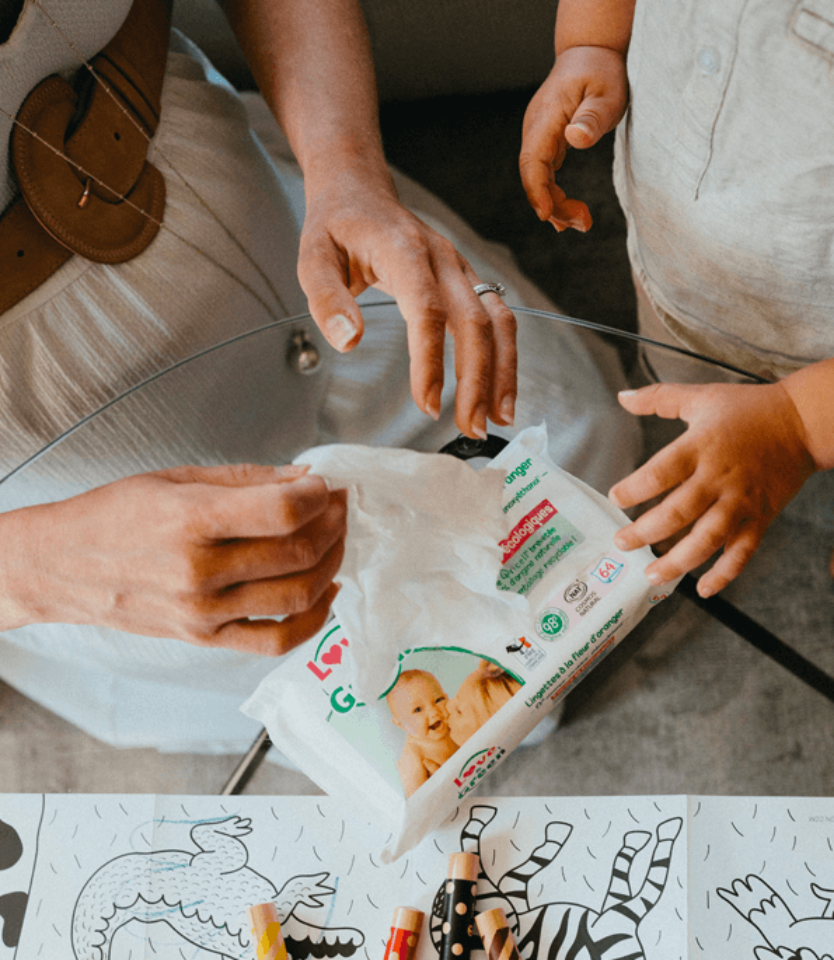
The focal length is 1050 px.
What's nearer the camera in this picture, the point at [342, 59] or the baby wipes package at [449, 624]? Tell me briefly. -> The baby wipes package at [449, 624] is nearer.
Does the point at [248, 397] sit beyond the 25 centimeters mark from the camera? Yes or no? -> yes
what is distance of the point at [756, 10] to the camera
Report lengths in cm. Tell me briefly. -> 43.8 centimeters, roughly.
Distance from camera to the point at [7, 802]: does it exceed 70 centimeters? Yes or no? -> no
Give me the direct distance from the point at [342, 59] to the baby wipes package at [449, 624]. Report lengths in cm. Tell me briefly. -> That's roughly 32.6 centimeters.
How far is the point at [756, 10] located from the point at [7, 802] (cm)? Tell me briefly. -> approx 51.2 centimeters
